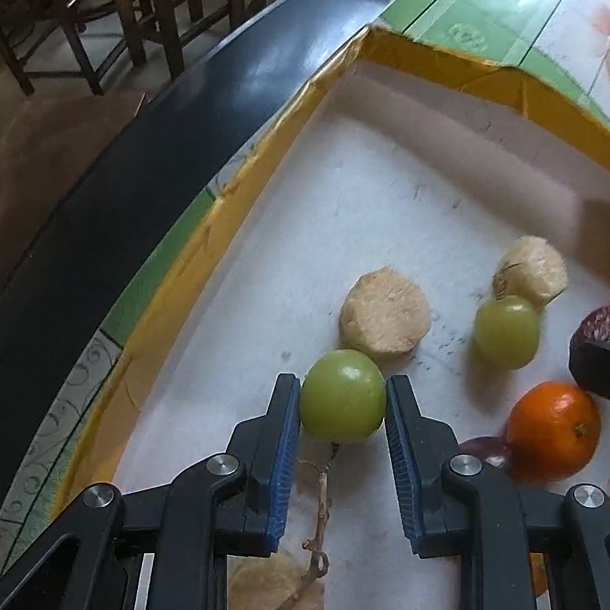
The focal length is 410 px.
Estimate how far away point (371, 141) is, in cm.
16.6
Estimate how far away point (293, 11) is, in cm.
20.3
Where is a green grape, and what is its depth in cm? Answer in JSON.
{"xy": [343, 392], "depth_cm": 11.0}
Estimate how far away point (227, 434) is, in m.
0.123
